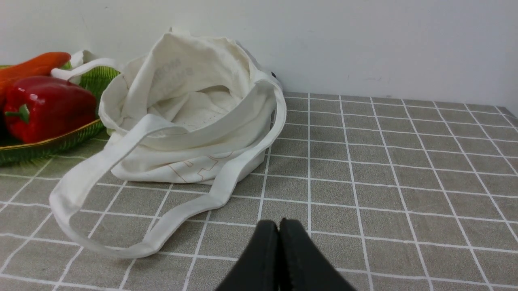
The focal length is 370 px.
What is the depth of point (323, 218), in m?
0.347
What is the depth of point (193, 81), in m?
0.502
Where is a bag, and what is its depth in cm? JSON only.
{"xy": [190, 121], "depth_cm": 46.8}
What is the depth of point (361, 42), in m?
0.532
